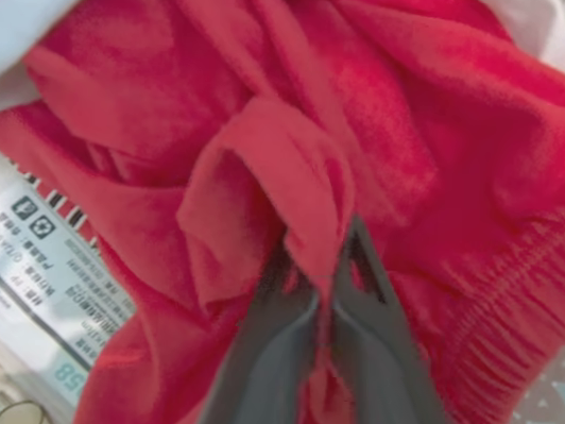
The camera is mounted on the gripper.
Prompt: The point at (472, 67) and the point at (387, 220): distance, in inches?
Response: approx 1.5 inches

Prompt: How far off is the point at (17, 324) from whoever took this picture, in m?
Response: 0.130 metres or so.

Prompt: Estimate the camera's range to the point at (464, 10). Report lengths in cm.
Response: Depth: 10.9 centimetres.

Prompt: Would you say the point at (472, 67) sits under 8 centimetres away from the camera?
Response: No

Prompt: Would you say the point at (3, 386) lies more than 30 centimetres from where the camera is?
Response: No

